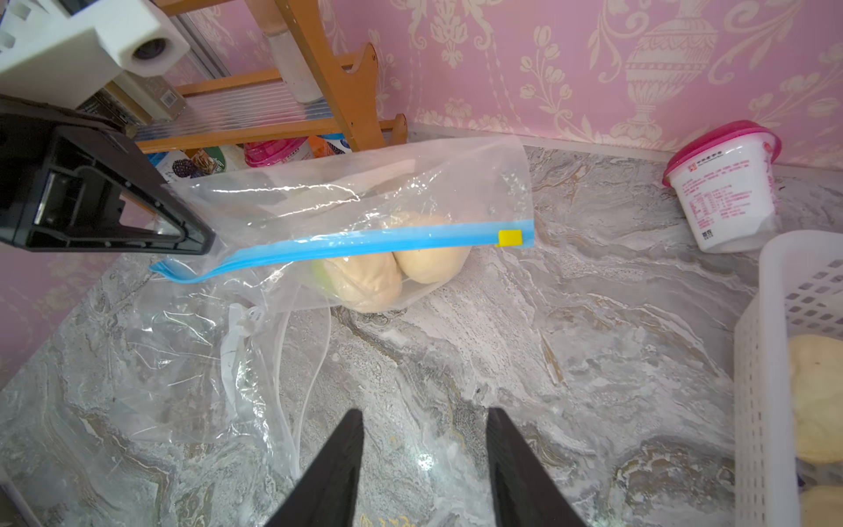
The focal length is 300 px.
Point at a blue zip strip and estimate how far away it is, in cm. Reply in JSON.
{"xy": [365, 243], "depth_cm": 17.6}
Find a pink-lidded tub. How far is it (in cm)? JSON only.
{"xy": [725, 191], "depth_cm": 31.0}
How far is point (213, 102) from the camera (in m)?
0.458
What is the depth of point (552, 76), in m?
0.417
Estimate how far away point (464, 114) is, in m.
0.530
